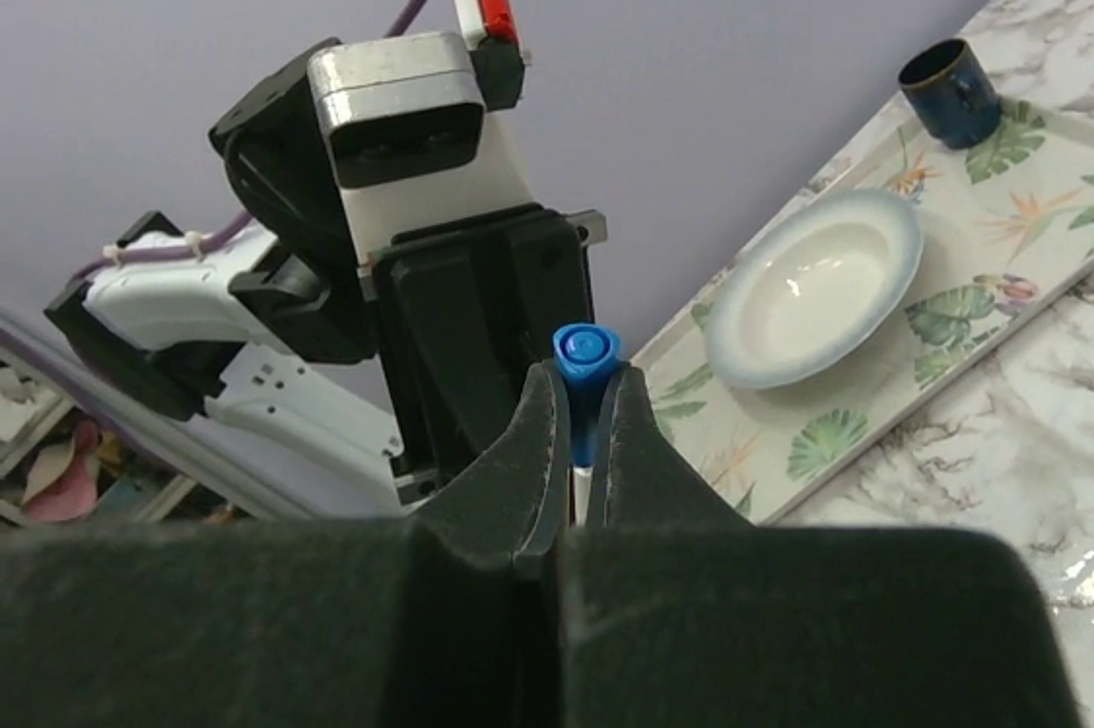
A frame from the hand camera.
Along the viewing direction, how far away is the dark mug? Answer in a sentence. The scene depth at the dark mug is 0.631 meters.
Along the viewing direction, how far away is the blue pen cap? Answer in a sentence. The scene depth at the blue pen cap is 0.134 meters.
Along the viewing direction, how far away is the leaf-patterned tray? Answer in a sentence. The scene depth at the leaf-patterned tray is 0.572 meters.
Along the viewing direction, how far away is the white plate? Answer in a sentence. The scene depth at the white plate is 0.661 meters.
how far is the blue pen cap seen at 585,346 from the white plate seen at 826,276 in real life
Answer in a sentence. distance from the white plate seen at 826,276 to the blue pen cap seen at 585,346 is roughly 0.557 meters
What's the biggest dimension of the dark mug? Answer in a sentence. Tip to tip, the dark mug measures about 0.095 meters.
